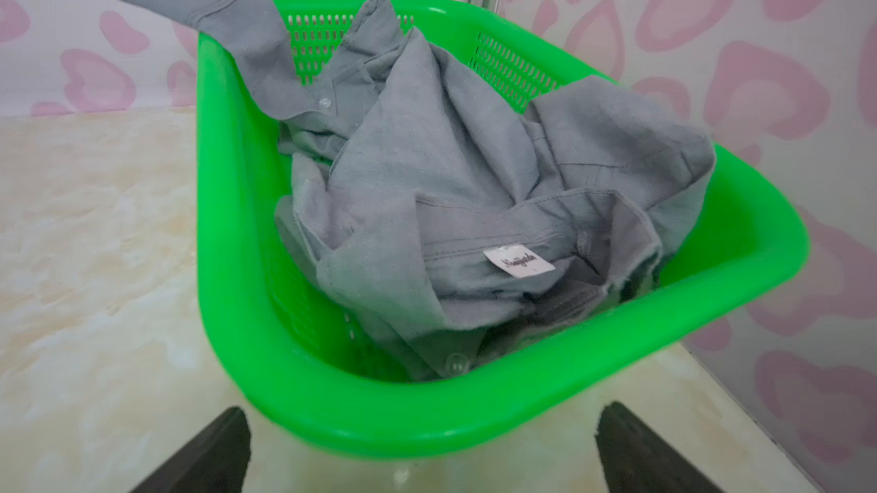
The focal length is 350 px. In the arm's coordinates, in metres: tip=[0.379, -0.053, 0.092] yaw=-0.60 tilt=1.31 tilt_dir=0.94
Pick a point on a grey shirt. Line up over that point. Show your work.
Grey shirt: pixel (443, 166)
Where the gripper would land: (416, 425)
Gap right in the picture ≈ 0.018 m
Gap up in the picture ≈ 0.142 m
Picture right, in the arm's axes = (cos(yaw), sin(yaw)) = (cos(-0.60), sin(-0.60)) = (0.825, -0.565)
Picture up, in the arm's axes = (-sin(yaw), cos(yaw)) = (0.565, 0.825)
Move = gap right · picture right + gap up · picture up = 0.018 · (0.825, -0.565) + 0.142 · (0.565, 0.825) = (0.095, 0.107) m
Target = tip + move = (0.379, -0.053) + (0.095, 0.107) = (0.474, 0.054) m
Length of the move = √(0.095² + 0.107²) = 0.143 m
Lined up already (within 0.02 m)? 0.143 ≥ 0.02, so no
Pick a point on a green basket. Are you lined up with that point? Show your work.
Green basket: pixel (759, 259)
Where the gripper would land: (416, 425)
Gap right in the picture ≈ 0.148 m
Gap up in the picture ≈ 0.065 m
Picture right, in the arm's axes = (cos(yaw), sin(yaw)) = (cos(-0.60), sin(-0.60)) = (0.825, -0.565)
Picture up, in the arm's axes = (-sin(yaw), cos(yaw)) = (0.565, 0.825)
Move = gap right · picture right + gap up · picture up = 0.148 · (0.825, -0.565) + 0.065 · (0.565, 0.825) = (0.159, -0.030) m
Target = tip + move = (0.379, -0.053) + (0.159, -0.030) = (0.538, -0.083) m
Length of the move = √(0.159² + (-0.030)²) = 0.162 m
Lined up (within 0.02 m)? 0.162 ≥ 0.02, so no
